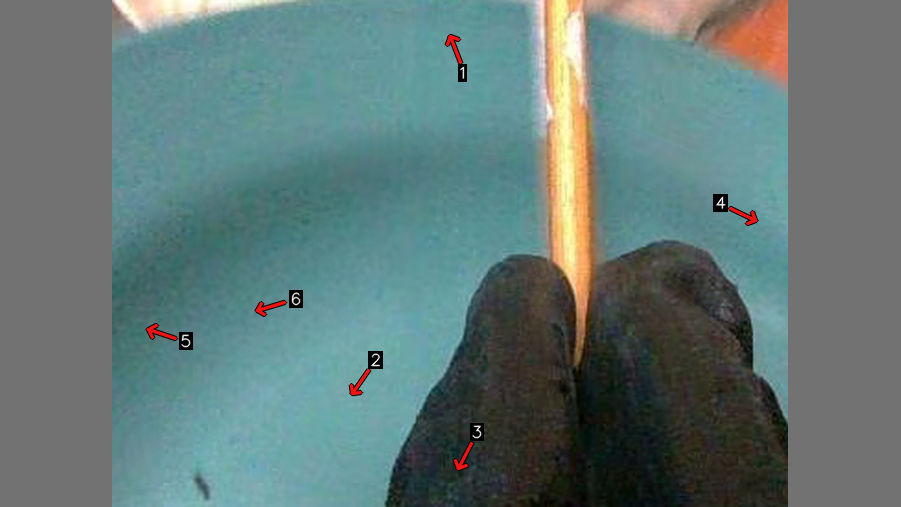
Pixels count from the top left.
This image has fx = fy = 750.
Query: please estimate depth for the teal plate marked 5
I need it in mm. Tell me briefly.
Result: That's 115 mm.
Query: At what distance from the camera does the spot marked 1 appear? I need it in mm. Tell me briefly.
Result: The spot marked 1 sits about 140 mm away.
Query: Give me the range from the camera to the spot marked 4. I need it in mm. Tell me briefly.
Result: I'd estimate 146 mm.
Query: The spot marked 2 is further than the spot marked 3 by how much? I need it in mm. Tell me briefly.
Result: 58 mm more distance.
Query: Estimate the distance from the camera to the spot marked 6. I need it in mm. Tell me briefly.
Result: Somewhere near 122 mm.
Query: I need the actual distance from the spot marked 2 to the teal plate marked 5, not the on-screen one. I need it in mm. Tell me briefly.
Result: About 32 mm apart.
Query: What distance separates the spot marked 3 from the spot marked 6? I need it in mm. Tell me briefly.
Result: Roughly 67 mm.
